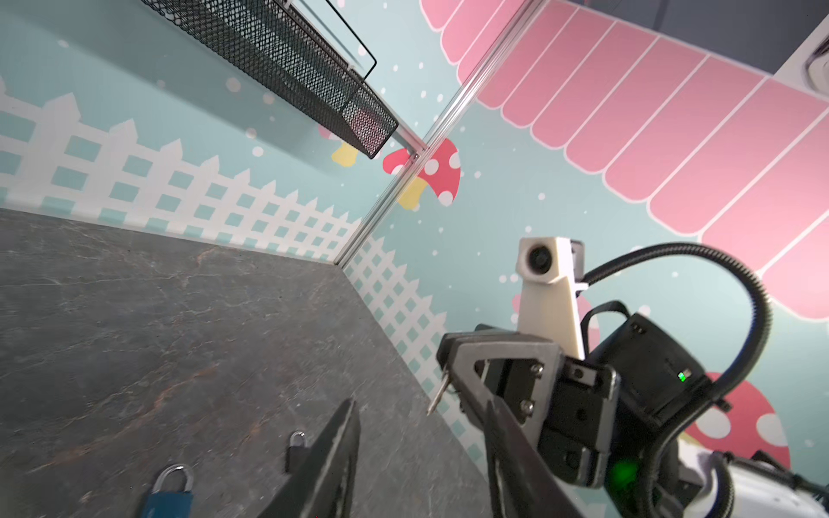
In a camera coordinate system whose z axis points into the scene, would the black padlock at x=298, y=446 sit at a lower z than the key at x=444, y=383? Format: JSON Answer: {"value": "no"}
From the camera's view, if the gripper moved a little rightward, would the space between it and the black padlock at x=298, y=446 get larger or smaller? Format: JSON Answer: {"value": "larger"}
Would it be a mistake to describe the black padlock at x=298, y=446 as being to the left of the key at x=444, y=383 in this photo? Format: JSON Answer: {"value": "no"}
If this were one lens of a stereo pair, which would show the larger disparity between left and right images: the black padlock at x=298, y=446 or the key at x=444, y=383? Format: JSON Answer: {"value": "the key"}
